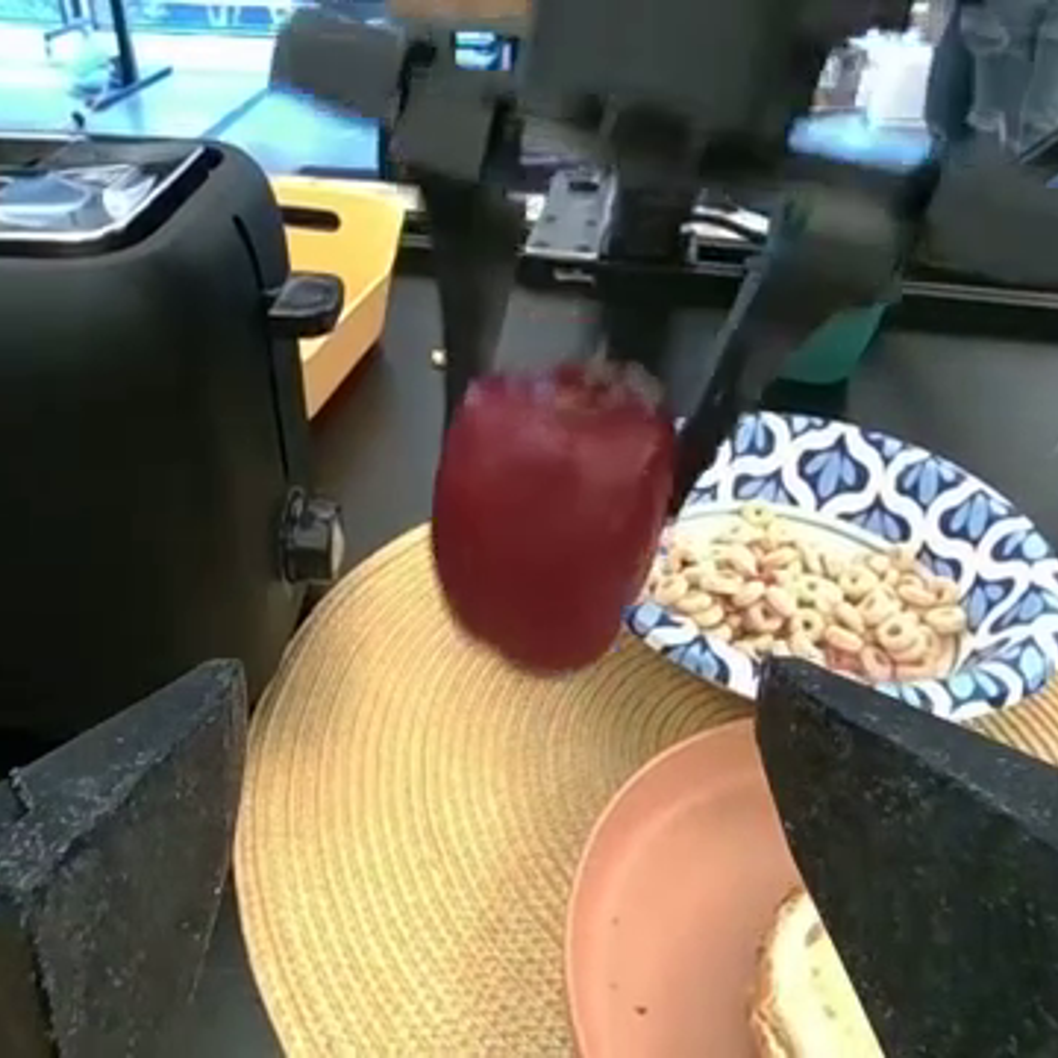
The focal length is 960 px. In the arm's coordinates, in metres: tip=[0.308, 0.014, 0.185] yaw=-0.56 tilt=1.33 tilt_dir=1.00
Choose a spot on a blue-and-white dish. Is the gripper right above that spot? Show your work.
Blue-and-white dish: at (841, 474)
Spot straight below the gripper: below the image
Gap right in the image ≈ 0.182 m
Gap up in the image ≈ 0.290 m
Image right, in the arm's axes = (cos(yaw), sin(yaw)) = (cos(-0.56), sin(-0.56)) = (0.847, -0.531)
Image up, in the arm's axes = (-sin(yaw), cos(yaw)) = (0.531, 0.847)
Move = gap right · image right + gap up · image up = 0.182 · (0.847, -0.531) + 0.290 · (0.531, 0.847) = (0.308, 0.149) m
Target = tip + move = (0.308, 0.014) + (0.308, 0.149) = (0.616, 0.163) m
Length of the move = √(0.308² + 0.149²) = 0.342 m
Lined up (within 0.02 m)? 0.342 ≥ 0.02, so no
